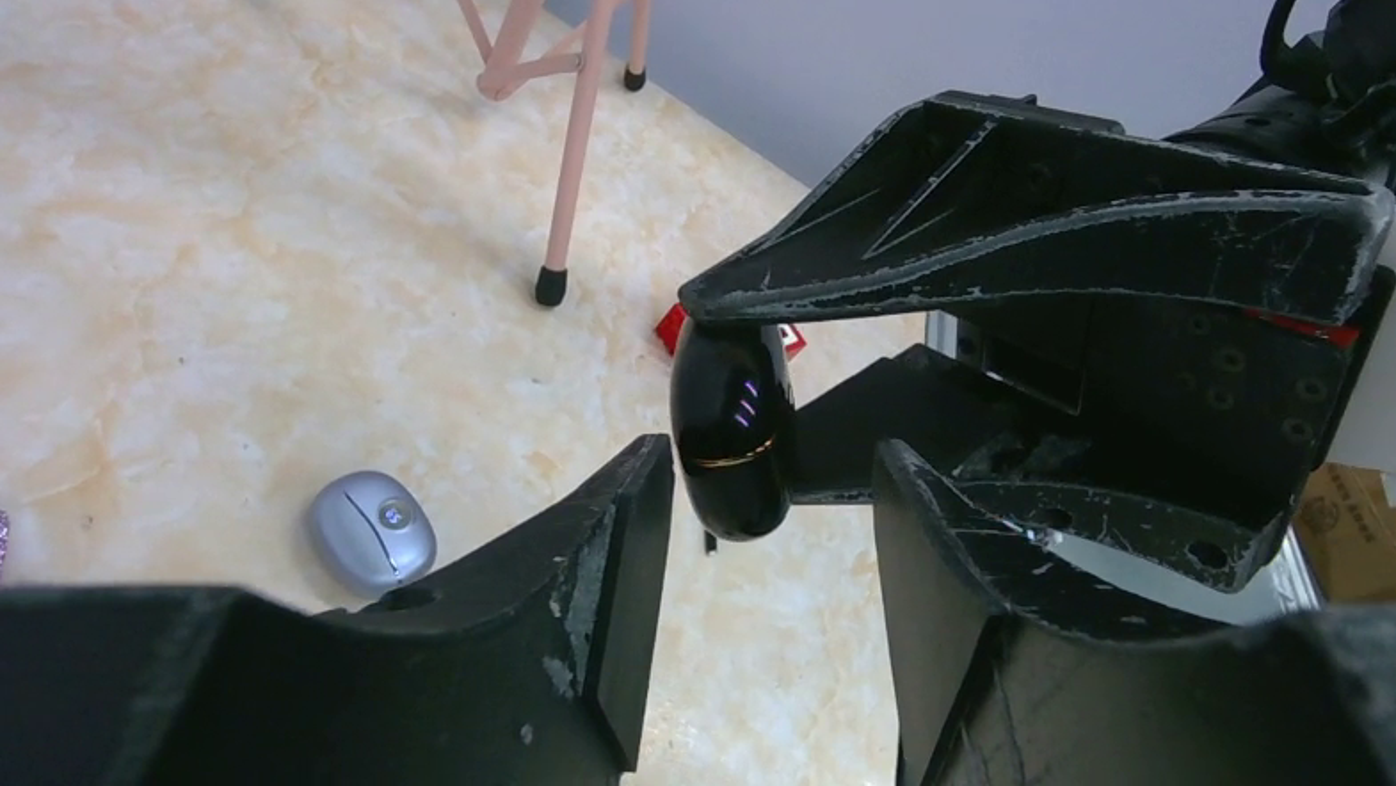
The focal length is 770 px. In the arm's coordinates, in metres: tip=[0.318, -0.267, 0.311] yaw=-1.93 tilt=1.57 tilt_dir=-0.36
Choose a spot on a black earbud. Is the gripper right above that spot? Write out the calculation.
Black earbud: at (730, 381)
Going straight down, the gripper lands at: (766, 459)
Gap right in the picture: about -0.011 m
Gap up in the picture: about 0.011 m
Picture right, in the arm's axes = (cos(yaw), sin(yaw)) = (cos(-1.93), sin(-1.93)) = (-0.352, -0.936)
Picture up, in the arm's axes = (-sin(yaw), cos(yaw)) = (0.936, -0.352)
Move = gap right * picture right + gap up * picture up = -0.011 * (-0.352, -0.936) + 0.011 * (0.936, -0.352) = (0.014, 0.006) m
New position = tip + move = (0.318, -0.267) + (0.014, 0.006) = (0.332, -0.261) m
Length of the move = sqrt(0.014^2 + 0.006^2) = 0.015 m
Lined up (within 0.02 m)? 0.015 < 0.02, so yes
